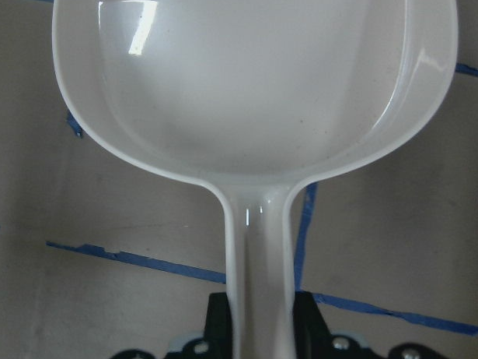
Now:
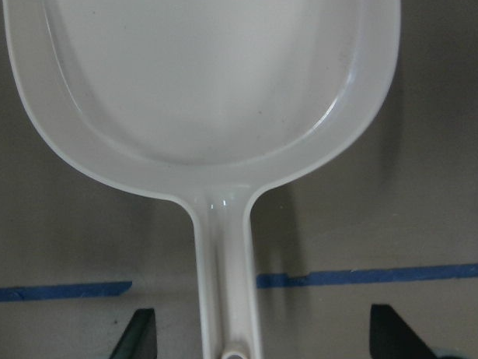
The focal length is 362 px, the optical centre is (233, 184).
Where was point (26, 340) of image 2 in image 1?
out of view
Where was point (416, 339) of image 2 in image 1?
on the gripper
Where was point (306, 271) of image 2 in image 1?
hidden
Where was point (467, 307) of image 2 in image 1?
out of view
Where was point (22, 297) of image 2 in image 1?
out of view
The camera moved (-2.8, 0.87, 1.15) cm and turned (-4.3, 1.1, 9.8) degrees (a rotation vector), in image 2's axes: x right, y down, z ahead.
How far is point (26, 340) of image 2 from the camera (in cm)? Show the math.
In image 1: out of view, so can't triangulate
Depth ≈ 29.7 cm
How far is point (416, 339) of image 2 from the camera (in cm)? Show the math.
In image 1: it moves with the camera, so can't triangulate
Depth ≈ 11.7 cm
